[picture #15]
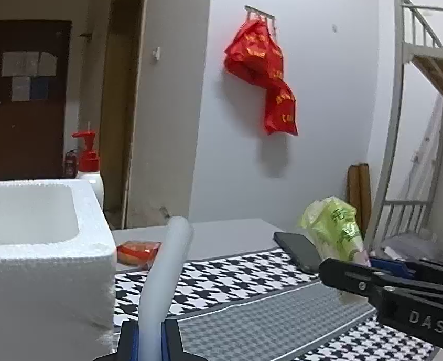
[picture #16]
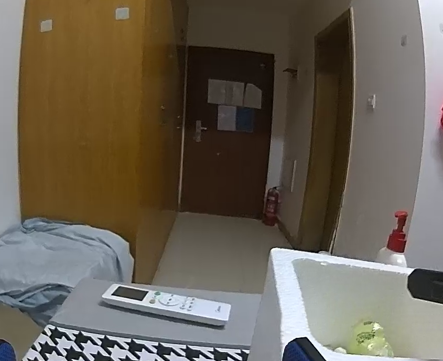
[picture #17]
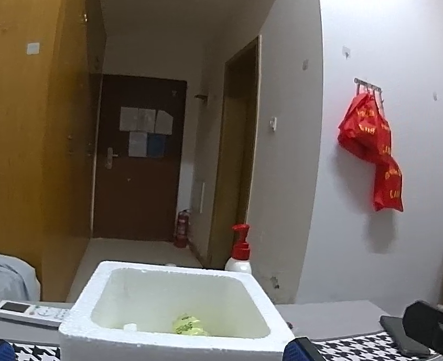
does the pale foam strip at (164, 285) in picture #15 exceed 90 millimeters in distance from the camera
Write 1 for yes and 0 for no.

1

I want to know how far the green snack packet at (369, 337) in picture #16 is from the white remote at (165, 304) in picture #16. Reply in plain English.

~290 millimeters

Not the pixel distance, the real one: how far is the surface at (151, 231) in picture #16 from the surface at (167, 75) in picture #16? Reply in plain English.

Around 1075 millimeters, point to point.

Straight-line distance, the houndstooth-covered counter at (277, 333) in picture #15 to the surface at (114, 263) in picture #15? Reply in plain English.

Approximately 279 millimeters.

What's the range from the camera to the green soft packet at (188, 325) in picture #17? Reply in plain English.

324 millimeters or so.

